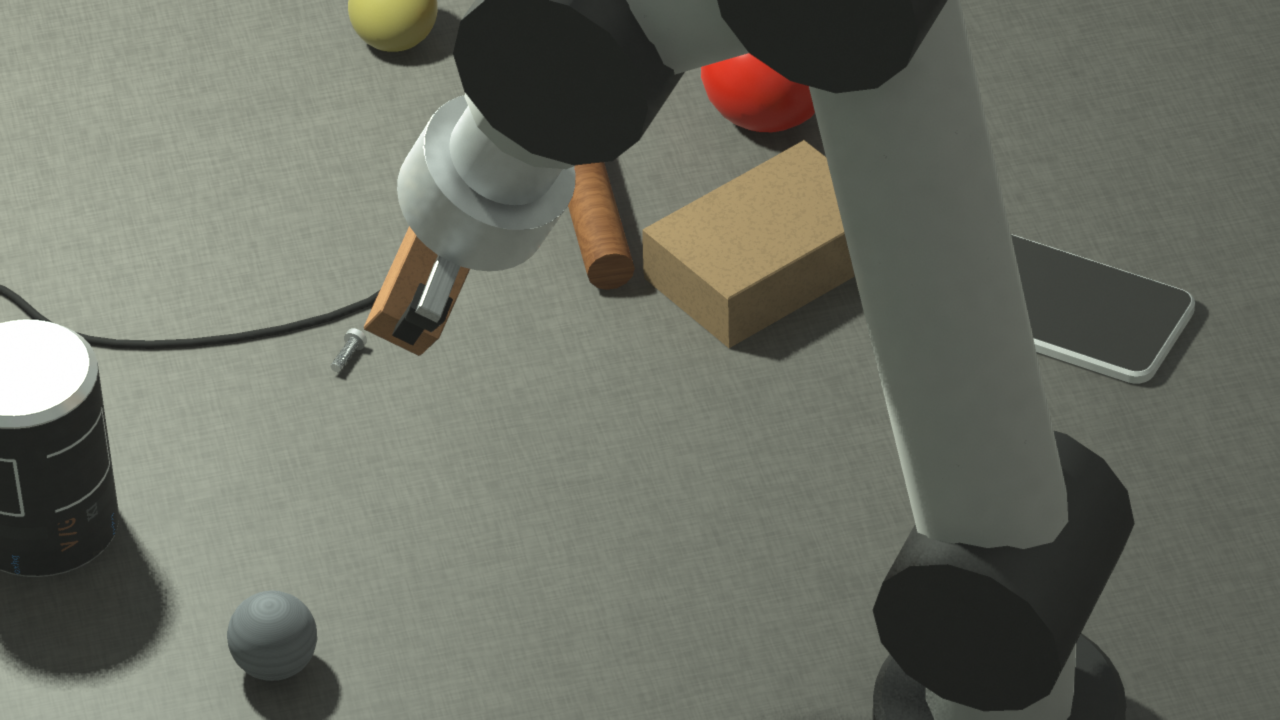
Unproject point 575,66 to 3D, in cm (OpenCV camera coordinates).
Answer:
(-2.7, -12.2, 199.6)

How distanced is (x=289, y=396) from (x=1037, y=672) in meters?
0.481

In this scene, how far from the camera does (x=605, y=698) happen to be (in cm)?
228.2

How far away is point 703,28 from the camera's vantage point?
1.977 meters

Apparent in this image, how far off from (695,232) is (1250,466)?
310 millimetres

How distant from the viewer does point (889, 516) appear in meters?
2.365

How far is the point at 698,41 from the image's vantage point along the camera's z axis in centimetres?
198.5

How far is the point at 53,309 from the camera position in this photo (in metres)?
2.489

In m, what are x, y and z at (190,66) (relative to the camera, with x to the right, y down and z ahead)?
(-0.246, -0.160, 2.629)

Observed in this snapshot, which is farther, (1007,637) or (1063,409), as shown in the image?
(1063,409)

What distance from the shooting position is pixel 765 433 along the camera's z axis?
2.410 metres

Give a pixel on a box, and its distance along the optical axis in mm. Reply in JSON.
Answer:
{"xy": [752, 246], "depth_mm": 2458}

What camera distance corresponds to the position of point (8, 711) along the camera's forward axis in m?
2.286

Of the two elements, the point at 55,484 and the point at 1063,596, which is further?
the point at 55,484

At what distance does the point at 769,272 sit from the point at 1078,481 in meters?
0.330

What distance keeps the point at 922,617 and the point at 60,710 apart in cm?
42.9

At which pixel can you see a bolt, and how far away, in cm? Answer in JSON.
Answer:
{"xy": [351, 345], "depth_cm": 245.3}

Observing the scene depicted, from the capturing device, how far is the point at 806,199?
2.484m

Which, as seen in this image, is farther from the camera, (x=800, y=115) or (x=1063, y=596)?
(x=800, y=115)
